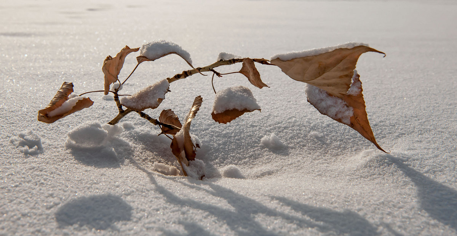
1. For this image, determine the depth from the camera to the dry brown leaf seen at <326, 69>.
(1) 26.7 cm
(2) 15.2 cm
1
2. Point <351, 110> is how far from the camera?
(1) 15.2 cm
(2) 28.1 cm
2
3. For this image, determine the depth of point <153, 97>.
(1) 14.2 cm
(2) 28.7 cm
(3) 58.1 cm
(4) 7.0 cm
2
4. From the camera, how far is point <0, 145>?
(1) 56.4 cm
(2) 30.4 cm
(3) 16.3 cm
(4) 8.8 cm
2
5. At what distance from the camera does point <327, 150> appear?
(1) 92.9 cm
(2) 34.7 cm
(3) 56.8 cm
2
